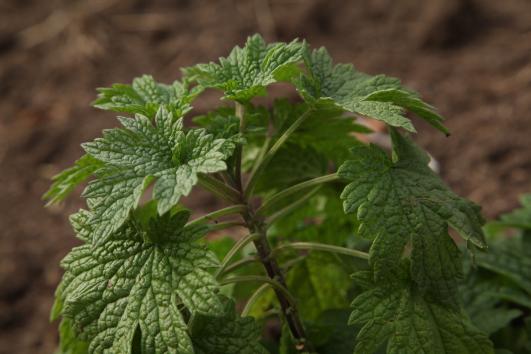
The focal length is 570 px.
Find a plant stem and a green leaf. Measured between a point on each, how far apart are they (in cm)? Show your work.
Plant stem: at (318, 248), depth ≈ 26.2 cm
Green leaf: at (409, 216), depth ≈ 23.2 cm
Offset across the image ≈ 3.8 cm
Depth offset = 26.2 - 23.2 = 3.0 cm
Distance = sqrt(offset across the image^2 + depth offset^2) = sqrt(3.8^2 + 3.0^2) = 4.8 cm
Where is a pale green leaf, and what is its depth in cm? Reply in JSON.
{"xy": [146, 167], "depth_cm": 22.6}
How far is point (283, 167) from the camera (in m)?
0.316
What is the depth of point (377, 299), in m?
0.237
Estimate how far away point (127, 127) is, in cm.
23.2
